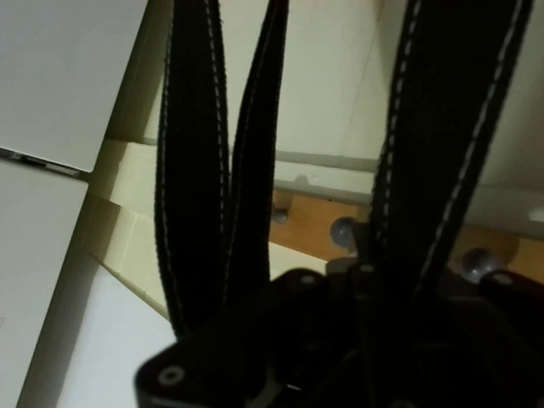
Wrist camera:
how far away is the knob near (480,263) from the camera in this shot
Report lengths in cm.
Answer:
20.3
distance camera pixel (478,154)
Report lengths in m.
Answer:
0.104
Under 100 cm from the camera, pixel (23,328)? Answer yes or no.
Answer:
yes
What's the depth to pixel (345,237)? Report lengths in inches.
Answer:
9.1
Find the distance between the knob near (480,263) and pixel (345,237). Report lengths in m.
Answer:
0.070
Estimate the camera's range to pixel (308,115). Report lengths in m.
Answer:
0.374
